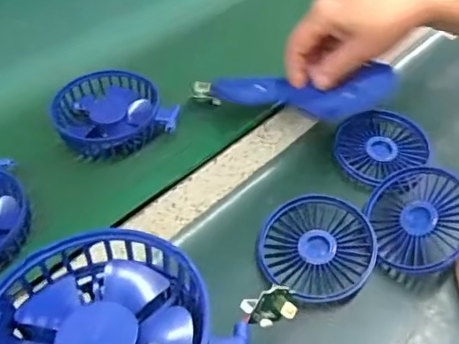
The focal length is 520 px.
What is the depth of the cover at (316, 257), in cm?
40.9
